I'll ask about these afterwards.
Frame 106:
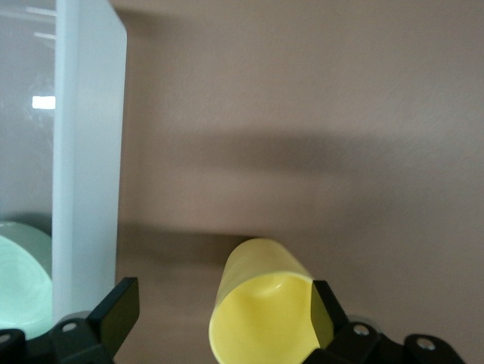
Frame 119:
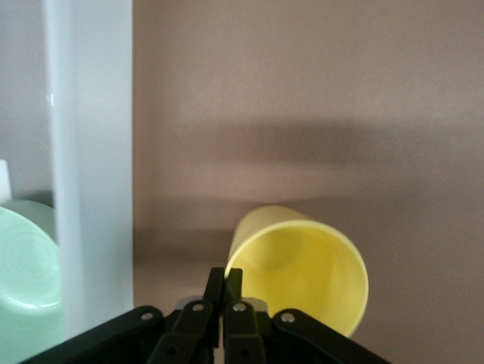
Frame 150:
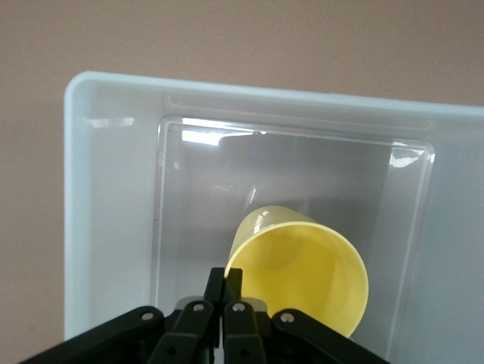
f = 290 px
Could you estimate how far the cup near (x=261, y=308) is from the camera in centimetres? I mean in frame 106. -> 24 centimeters
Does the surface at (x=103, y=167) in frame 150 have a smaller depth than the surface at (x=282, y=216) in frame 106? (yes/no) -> yes
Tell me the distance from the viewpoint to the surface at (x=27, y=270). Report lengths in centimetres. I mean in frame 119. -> 23 centimeters
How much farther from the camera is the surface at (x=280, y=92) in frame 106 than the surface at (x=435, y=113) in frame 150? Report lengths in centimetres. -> 10 centimeters
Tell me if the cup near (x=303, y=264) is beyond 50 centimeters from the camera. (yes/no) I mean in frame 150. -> no
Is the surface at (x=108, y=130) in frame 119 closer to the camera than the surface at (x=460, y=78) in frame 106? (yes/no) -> yes
